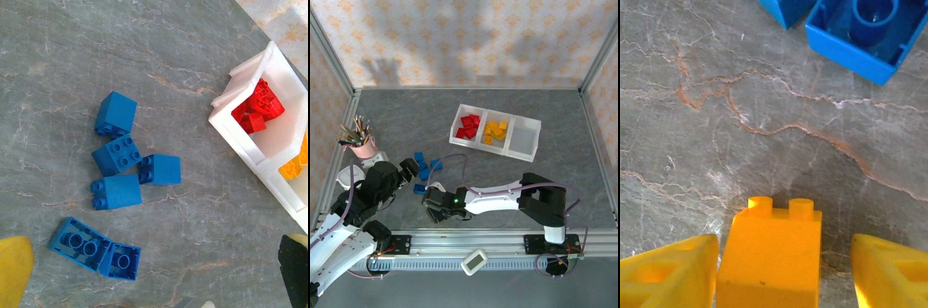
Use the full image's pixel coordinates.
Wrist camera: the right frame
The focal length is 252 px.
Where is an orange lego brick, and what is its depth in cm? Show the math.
Position in the image: (769, 263)
Edges: (724, 251), (821, 253)
Size in pixels = sqrt((821 - 724)^2 + (253 - 251)^2) = 97 px
Actual size: about 3.2 cm
Depth = focal length * actual size / size in pixels = 252 * 3.2 / 97 = 8.3 cm
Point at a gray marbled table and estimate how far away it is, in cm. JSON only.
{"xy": [672, 128], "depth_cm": 11.2}
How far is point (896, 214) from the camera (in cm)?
9.6
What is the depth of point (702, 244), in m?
0.081
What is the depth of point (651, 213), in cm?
11.5
